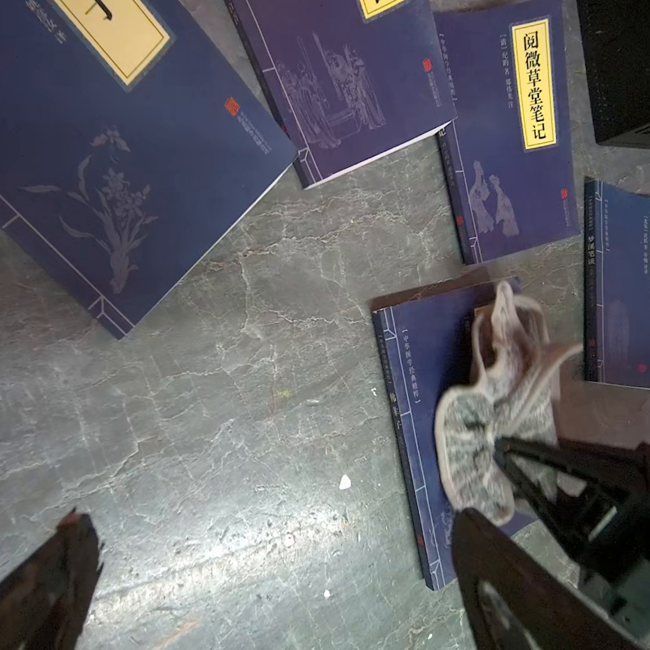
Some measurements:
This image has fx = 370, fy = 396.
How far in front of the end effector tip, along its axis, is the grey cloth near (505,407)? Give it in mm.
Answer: Close to 132 mm.
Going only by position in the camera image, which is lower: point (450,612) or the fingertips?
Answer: Point (450,612) is lower in the camera image.
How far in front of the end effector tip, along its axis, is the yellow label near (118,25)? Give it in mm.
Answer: Close to 153 mm.
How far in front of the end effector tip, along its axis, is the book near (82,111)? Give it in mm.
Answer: Close to 138 mm.
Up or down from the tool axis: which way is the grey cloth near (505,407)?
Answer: In the gripper's frame, the vertical direction toward the grey cloth near (505,407) is down.
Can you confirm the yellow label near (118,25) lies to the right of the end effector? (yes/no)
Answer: No
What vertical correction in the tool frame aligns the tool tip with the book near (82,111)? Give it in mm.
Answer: In the gripper frame, the vertical correction needed to align with the book near (82,111) is 93 mm up.
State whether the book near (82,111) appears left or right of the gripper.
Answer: Left, judging by the image.
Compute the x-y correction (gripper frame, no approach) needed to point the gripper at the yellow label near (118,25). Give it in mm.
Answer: The gripper should go 75 mm to the left and 128 mm up.
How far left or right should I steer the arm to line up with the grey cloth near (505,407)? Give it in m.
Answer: Should be 0.154 m to the right.
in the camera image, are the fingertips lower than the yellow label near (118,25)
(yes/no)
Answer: Yes.
